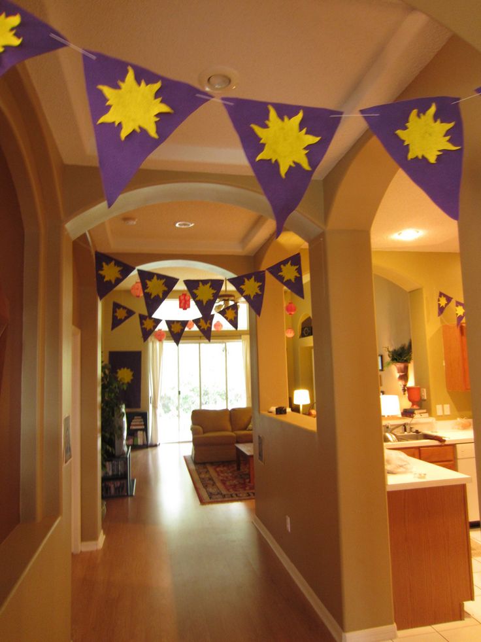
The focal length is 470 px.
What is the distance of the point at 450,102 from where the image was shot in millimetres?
1452

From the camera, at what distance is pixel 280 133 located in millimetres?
1415

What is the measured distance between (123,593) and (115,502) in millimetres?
2377

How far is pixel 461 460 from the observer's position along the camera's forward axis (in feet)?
15.0

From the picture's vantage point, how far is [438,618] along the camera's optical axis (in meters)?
2.85

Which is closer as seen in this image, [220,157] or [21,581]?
[21,581]

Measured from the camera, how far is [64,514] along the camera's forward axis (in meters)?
2.61

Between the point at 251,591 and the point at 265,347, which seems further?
the point at 265,347

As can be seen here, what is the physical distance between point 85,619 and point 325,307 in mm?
2539

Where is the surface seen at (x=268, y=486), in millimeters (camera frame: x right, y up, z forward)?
(265, -1539, 4332)

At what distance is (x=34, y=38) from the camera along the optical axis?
1.12 meters

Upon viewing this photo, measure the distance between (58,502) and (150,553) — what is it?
1.93 metres

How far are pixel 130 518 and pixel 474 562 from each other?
132 inches

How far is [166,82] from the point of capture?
51.0 inches

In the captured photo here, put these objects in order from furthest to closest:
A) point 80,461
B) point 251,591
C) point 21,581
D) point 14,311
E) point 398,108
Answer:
point 80,461 → point 251,591 → point 14,311 → point 21,581 → point 398,108

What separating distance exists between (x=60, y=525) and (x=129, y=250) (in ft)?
8.95

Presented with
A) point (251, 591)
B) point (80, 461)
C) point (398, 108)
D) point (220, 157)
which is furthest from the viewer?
point (80, 461)

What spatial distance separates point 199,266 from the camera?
493cm

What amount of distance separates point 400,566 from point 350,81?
273cm

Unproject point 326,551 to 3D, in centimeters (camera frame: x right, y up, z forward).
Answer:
(54, -145, 293)

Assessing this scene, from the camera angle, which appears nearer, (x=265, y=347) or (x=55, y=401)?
(x=55, y=401)

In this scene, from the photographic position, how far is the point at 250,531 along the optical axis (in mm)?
4578

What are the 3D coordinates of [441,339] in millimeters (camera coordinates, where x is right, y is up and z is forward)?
(2280, -215, 5281)
